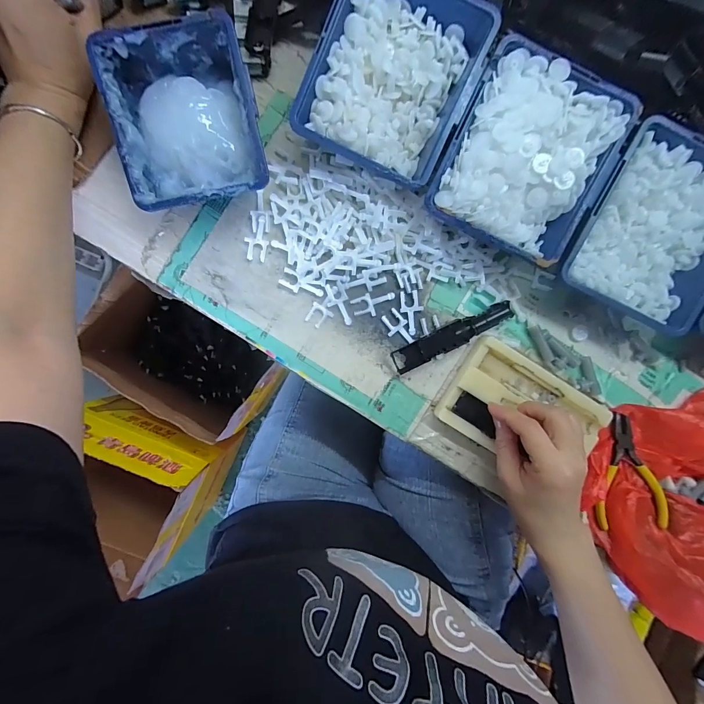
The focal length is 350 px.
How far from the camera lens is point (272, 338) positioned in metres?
0.33

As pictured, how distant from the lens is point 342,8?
0.27 meters

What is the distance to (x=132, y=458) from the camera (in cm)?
61.0

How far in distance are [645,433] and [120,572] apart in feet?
2.73

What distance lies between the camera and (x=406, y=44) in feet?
0.93

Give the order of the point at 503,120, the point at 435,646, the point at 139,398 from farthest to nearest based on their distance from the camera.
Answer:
1. the point at 139,398
2. the point at 503,120
3. the point at 435,646

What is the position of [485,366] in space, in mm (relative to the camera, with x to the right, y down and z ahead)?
(125, 13, 327)

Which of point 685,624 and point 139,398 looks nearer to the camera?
point 685,624

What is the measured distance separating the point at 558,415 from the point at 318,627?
229 mm

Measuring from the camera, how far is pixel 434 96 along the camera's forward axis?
296 mm

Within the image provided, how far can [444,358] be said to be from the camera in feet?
1.10

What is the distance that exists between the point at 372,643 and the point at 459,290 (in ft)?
0.92

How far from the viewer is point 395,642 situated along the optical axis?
0.696 feet

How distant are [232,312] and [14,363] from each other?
6.15 inches

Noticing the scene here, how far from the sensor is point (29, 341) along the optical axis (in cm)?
21.6

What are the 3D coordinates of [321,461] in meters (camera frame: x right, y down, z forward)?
(-0.038, 0.136, 0.434)

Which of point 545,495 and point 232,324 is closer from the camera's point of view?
point 545,495

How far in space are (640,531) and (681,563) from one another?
0.143 ft

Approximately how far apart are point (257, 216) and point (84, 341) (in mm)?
553

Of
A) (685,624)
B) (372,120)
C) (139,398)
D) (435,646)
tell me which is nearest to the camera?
(435,646)

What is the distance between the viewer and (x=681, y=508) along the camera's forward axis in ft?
1.10

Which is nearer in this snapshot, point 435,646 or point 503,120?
point 435,646

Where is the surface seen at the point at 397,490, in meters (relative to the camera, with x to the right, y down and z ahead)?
(0.054, 0.165, 0.417)
